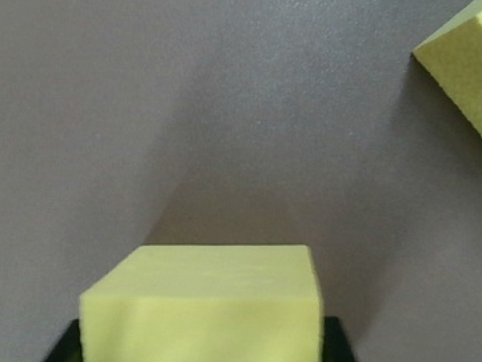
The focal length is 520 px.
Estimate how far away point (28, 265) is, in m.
0.196
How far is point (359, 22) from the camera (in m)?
0.183
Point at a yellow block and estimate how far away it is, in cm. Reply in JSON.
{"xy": [202, 334], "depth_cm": 13.0}
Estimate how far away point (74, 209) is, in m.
0.193
